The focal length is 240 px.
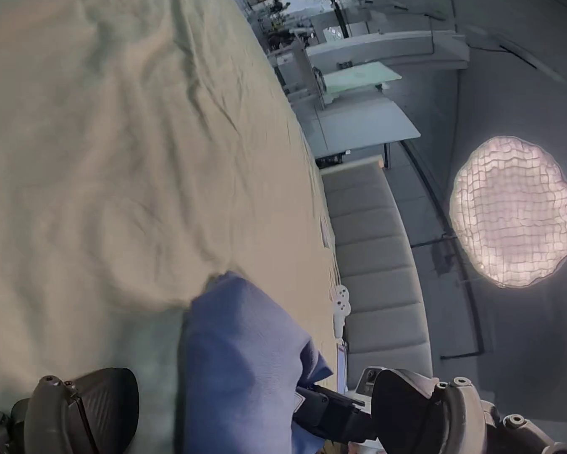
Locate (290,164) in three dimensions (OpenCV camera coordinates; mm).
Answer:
(20, -177, 673)

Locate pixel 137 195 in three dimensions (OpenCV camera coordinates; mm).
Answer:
(-98, -24, 143)

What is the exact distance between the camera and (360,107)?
3390 mm

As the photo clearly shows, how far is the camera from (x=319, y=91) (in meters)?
3.063

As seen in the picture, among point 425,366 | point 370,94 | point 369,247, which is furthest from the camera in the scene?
point 370,94

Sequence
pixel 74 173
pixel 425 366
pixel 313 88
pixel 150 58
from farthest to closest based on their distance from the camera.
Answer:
pixel 313 88 > pixel 425 366 > pixel 150 58 > pixel 74 173

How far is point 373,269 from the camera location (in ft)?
3.131

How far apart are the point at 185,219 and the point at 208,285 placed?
0.060m

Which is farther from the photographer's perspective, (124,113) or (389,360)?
(389,360)

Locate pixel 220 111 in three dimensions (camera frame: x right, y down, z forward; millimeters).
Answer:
(-84, -164, 306)

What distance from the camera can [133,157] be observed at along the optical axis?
144 millimetres

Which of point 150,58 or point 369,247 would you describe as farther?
point 369,247

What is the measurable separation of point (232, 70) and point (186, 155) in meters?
0.318

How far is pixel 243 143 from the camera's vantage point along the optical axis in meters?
0.362

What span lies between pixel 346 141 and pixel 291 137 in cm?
239.5

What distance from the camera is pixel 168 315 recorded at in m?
0.140

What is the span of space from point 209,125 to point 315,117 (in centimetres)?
381.7

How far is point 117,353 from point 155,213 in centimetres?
9.9

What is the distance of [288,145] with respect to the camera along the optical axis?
0.740m

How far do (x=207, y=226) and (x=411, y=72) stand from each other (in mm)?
7109

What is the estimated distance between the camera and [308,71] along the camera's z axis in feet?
9.050

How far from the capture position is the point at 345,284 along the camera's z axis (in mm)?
963
